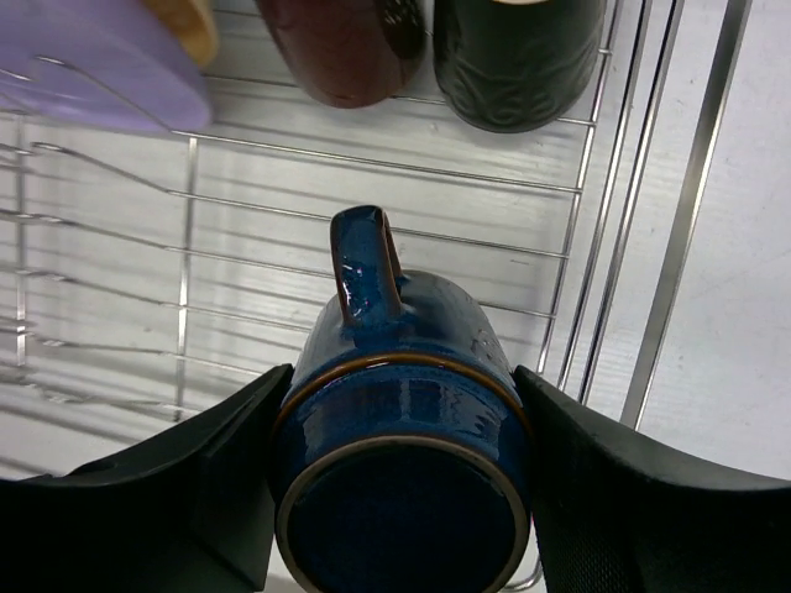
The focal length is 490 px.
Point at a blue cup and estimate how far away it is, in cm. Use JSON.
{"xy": [402, 437], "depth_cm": 9.1}
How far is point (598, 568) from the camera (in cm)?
7.8
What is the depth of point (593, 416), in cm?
10.0
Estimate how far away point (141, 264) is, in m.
0.294
